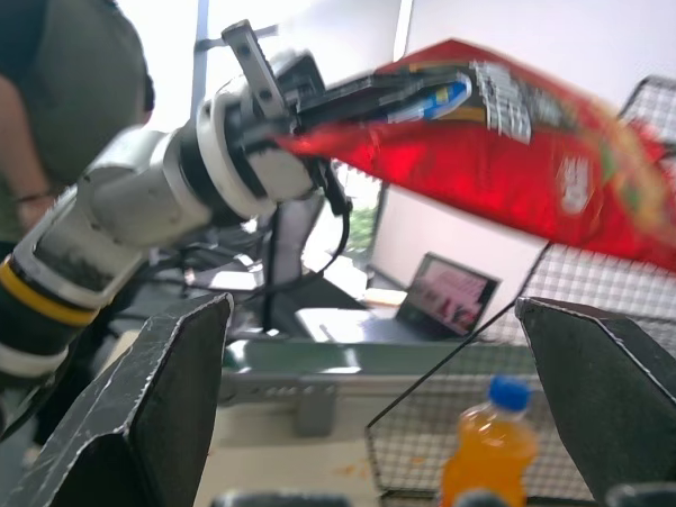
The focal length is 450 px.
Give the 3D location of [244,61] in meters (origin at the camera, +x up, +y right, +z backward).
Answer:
(0.081, -0.039, -0.187)

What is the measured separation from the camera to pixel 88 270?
0.255 m

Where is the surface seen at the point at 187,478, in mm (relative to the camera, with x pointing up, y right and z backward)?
(-37, -25, -72)

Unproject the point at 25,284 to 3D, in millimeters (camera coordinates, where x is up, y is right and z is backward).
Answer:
(-18, -174, -245)

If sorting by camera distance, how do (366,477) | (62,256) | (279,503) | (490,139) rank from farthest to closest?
(366,477) → (62,256) → (490,139) → (279,503)

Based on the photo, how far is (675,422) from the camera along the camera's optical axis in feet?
0.197

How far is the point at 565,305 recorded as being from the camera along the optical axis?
94 mm

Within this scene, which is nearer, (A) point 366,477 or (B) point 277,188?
(B) point 277,188

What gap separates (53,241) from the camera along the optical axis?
247mm

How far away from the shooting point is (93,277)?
0.258 metres

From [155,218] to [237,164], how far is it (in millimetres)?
60

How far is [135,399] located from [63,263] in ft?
0.745

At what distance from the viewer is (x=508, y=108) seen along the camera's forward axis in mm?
190

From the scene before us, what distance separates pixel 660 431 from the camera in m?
0.062

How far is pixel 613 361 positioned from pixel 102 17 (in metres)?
1.242

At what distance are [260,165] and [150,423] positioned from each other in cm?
17.1

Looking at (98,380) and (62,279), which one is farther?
(62,279)

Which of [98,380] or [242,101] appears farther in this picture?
[242,101]

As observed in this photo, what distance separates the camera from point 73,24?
950 millimetres

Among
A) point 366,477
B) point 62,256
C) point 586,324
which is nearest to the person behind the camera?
point 586,324

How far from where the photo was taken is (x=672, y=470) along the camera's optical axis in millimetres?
60

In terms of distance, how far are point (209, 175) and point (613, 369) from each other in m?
0.196
